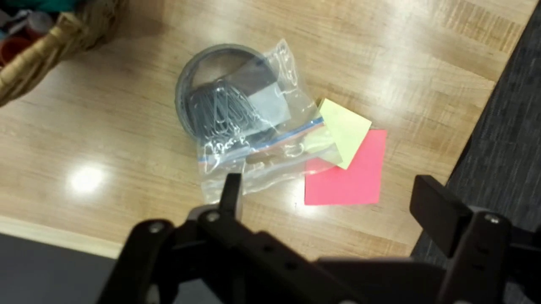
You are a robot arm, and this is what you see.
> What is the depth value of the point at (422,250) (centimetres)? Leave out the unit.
154.7
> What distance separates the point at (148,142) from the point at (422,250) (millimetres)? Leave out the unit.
1608
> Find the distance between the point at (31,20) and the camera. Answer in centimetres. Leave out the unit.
14.2
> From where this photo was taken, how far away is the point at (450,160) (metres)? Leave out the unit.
0.320
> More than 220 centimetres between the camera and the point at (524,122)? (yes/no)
no
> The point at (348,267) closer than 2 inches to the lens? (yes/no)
no
